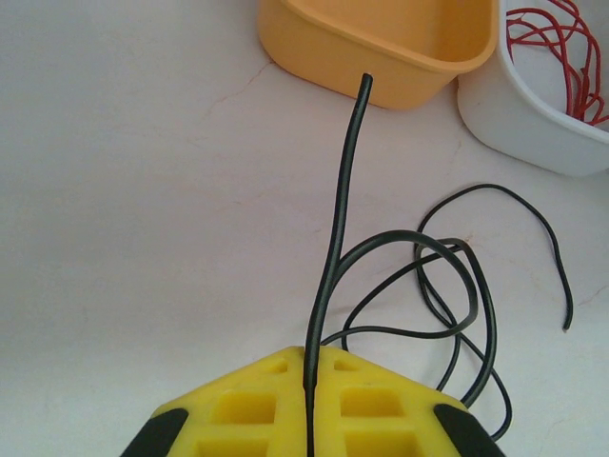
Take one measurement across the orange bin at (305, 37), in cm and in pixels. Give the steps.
Physical size ≈ 14.4 cm
Edges: (268, 54), (491, 54)
Size in pixels = 491 − 268 = 223 px
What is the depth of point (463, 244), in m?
0.261
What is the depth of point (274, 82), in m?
0.263
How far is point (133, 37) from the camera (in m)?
0.243
